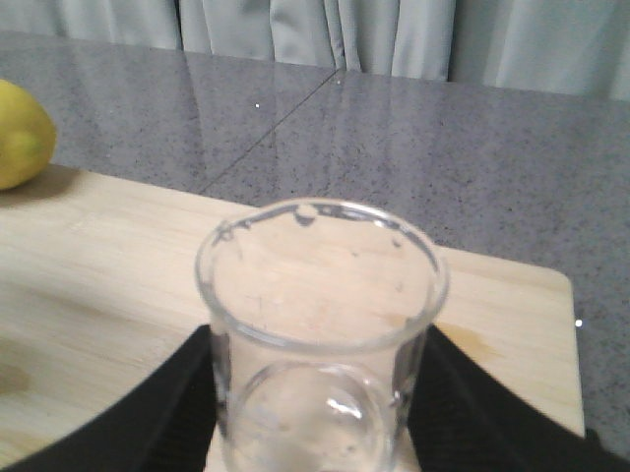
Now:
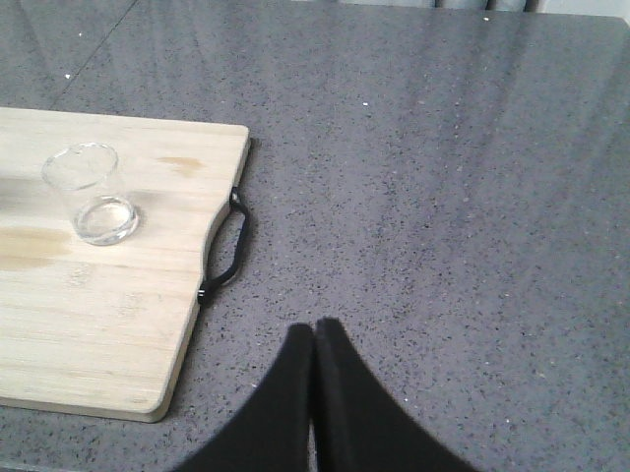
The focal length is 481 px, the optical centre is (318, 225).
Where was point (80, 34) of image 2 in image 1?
[257, 106]
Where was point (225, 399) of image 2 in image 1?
out of view
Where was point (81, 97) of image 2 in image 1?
[249, 183]
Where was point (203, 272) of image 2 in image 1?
out of view
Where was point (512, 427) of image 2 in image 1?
out of view
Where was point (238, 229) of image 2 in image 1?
out of view
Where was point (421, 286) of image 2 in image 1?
out of view
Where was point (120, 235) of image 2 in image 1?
out of view
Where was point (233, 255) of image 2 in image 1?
out of view
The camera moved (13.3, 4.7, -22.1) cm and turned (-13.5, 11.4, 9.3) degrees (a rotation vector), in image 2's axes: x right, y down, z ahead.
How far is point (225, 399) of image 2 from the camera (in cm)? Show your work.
Same point in image 1: out of view, so can't triangulate
Depth ≈ 29.7 cm
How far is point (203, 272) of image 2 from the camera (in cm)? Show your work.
Same point in image 1: out of view, so can't triangulate
Depth ≈ 34.6 cm
